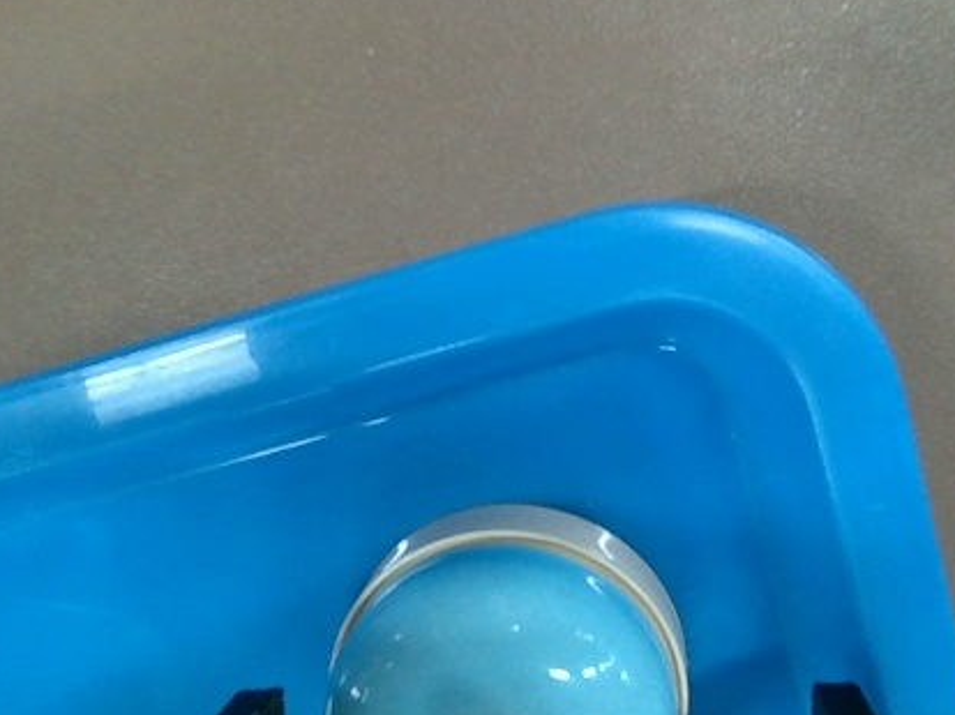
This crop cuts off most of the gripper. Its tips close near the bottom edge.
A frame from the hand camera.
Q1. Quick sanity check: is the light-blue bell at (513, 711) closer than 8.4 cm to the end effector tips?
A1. yes

